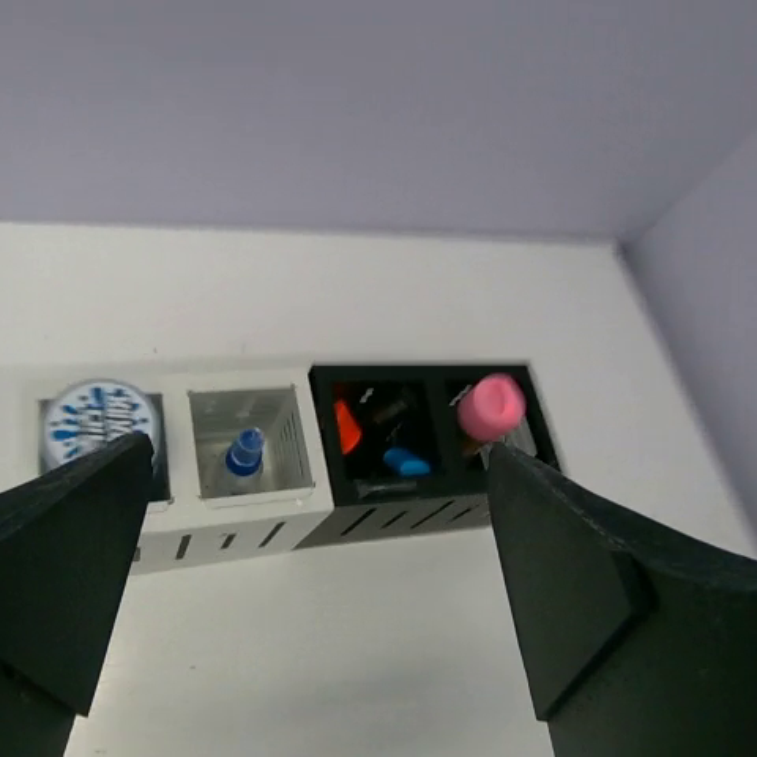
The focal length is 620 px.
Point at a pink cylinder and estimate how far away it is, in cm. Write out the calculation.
Position in the image: (492, 409)
Edges: (467, 434), (516, 385)
Apparent size = sqrt((516 - 467)**2 + (434 - 385)**2) = 69 px
True size ~ 5.2 cm
Distance from the camera = focal length * true size / apparent size = 620 * 5.2 / 69 = 46.7 cm
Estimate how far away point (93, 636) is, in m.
0.12
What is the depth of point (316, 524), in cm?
43.6
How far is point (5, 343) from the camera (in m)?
0.53
